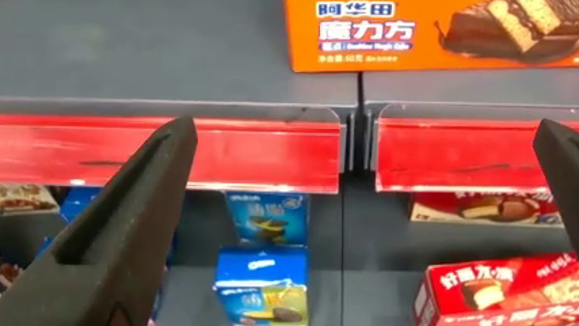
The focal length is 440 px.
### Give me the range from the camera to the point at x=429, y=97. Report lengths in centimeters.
23.5 centimeters

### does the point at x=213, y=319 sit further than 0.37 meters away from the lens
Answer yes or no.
yes

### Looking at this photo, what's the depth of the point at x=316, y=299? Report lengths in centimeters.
60.4 centimeters

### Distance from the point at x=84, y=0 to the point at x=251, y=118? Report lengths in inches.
6.5 inches

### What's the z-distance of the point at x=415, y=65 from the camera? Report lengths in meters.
0.244 meters

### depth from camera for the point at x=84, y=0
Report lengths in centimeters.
31.3 centimeters

